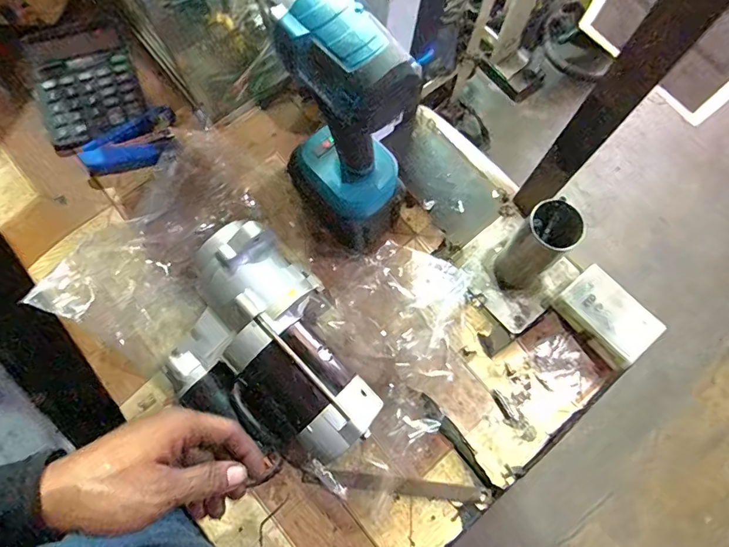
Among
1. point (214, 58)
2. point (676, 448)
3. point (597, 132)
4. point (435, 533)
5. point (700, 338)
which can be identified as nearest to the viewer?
point (597, 132)

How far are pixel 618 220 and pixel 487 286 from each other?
51.16 inches

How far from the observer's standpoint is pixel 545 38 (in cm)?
164.6

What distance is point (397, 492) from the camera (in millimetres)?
475

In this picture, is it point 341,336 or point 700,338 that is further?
point 700,338

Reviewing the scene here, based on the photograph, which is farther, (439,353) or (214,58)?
(214,58)

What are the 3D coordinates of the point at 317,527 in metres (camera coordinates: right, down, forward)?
(-0.047, 0.254, 0.461)

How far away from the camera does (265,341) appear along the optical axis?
41.0 centimetres

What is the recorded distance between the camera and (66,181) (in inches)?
22.16

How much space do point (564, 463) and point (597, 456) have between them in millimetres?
95

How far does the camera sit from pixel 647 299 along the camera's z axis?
1.59 m

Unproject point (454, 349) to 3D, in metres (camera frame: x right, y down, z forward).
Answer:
(0.100, 0.085, 0.515)

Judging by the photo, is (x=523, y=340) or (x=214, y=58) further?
(x=214, y=58)

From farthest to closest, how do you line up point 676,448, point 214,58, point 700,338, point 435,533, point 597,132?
point 700,338 > point 676,448 > point 214,58 > point 435,533 > point 597,132

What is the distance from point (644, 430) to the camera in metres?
1.32

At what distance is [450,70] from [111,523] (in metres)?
1.43

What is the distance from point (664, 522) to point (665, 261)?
838 millimetres

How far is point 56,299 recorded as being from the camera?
1.372ft

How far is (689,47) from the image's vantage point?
1.001 ft

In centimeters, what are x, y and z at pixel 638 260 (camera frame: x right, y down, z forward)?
(90.7, -4.2, 152.9)

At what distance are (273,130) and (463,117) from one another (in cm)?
111.9

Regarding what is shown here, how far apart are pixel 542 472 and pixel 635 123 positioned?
1252 mm

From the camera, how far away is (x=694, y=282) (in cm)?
159.9
